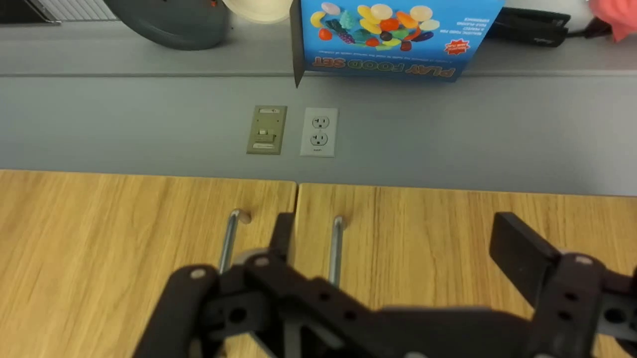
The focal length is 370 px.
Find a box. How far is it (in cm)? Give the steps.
Position in the image: (401, 38)
Edge pixels: (292, 43), (480, 43)
Span in pixels = 480 - 292 = 188 px
Real span ≈ 29.6 cm
Depth = focal length × real span / span in pixels = 370 × 29.6 / 188 = 58.3 cm
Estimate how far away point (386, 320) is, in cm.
8.2
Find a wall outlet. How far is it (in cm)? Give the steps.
Position in the image: (321, 117)
Edge pixels: (302, 130), (335, 133)
Span in pixels = √((335 - 302)² + (133 - 130)²) = 33 px
Real span ≈ 6.7 cm
Depth = focal length × real span / span in pixels = 370 × 6.7 / 33 = 75.1 cm
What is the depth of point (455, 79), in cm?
67.3
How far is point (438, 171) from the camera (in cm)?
67.5
